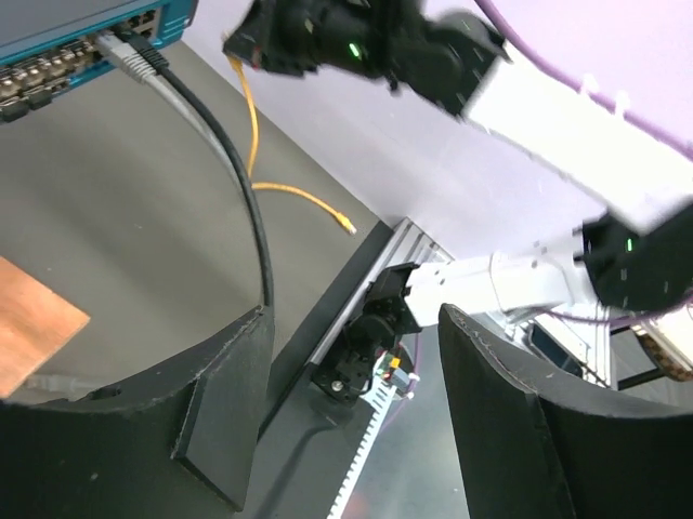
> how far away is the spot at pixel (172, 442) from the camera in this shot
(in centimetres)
7.0cm, roughly.
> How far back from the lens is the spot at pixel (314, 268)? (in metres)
I'd say 0.656m.
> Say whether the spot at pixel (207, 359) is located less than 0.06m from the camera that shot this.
No.
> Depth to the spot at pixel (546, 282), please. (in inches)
Roughly 16.2in from the viewpoint.
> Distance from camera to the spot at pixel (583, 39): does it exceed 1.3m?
No.
